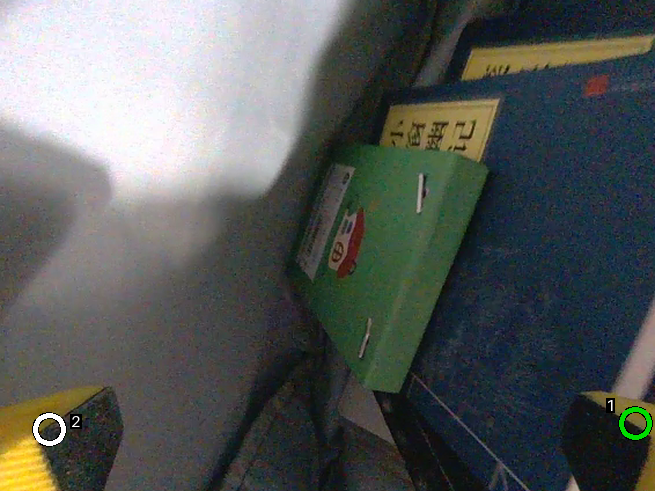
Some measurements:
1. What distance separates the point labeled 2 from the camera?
Around 7.4 centimetres.
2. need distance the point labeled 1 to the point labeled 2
Straight line: 9.7 centimetres.
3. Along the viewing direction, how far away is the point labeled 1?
Looks like 7.4 centimetres.
